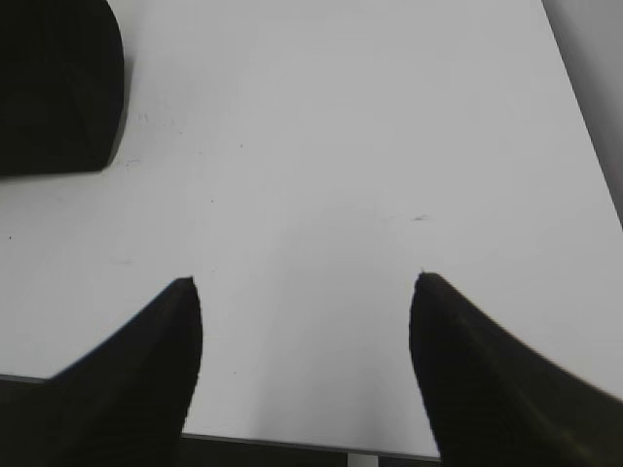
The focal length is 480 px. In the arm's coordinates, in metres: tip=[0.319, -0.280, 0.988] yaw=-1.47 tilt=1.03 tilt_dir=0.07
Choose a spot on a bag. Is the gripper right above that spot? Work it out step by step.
Bag: pixel (58, 88)
Where the gripper would land: (285, 446)
Gap right in the image ≈ -0.159 m
Gap up in the image ≈ 0.212 m
Image right, in the arm's axes = (cos(yaw), sin(yaw)) = (cos(-1.47), sin(-1.47)) = (0.101, -0.995)
Image up, in the arm's axes = (-sin(yaw), cos(yaw)) = (0.995, 0.101)
Move = gap right × image right + gap up × image up = -0.159 × (0.101, -0.995) + 0.212 × (0.995, 0.101) = (0.195, 0.180) m
Target = tip + move = (0.319, -0.280) + (0.195, 0.180) = (0.514, -0.100) m
Length of the move = √(0.195² + 0.180²) = 0.265 m
Lined up (within 0.02 m)? 0.265 ≥ 0.02, so no
